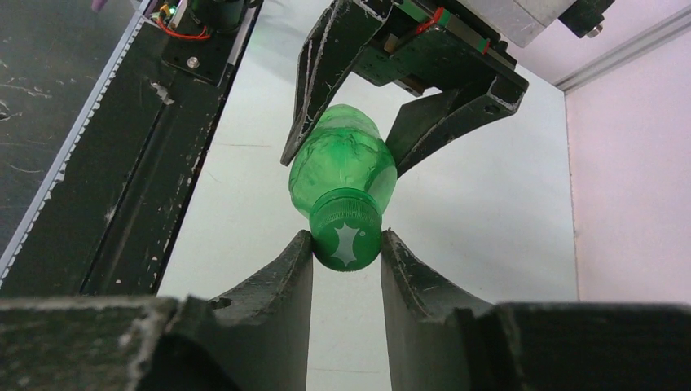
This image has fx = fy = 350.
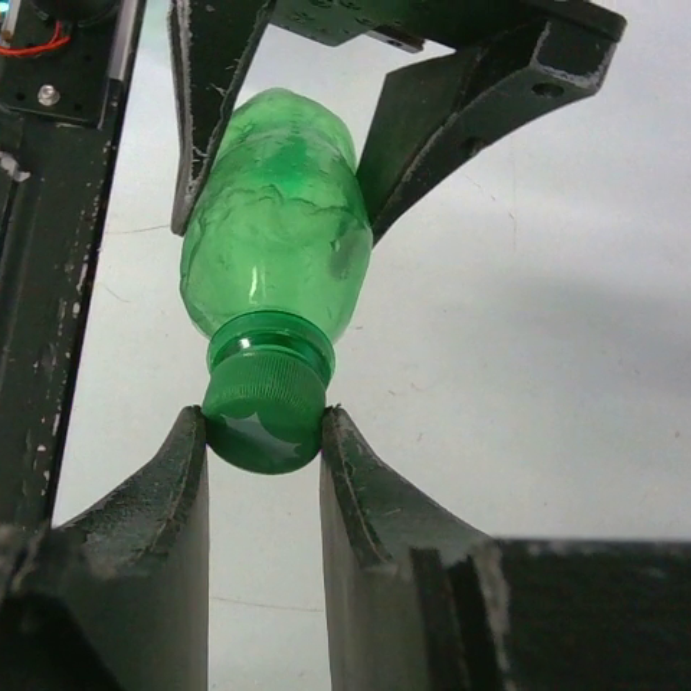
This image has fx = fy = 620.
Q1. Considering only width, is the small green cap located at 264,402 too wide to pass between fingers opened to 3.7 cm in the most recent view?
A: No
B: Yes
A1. A

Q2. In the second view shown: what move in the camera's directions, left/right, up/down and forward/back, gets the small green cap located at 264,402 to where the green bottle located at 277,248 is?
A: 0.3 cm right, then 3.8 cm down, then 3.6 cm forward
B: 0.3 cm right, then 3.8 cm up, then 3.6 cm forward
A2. B

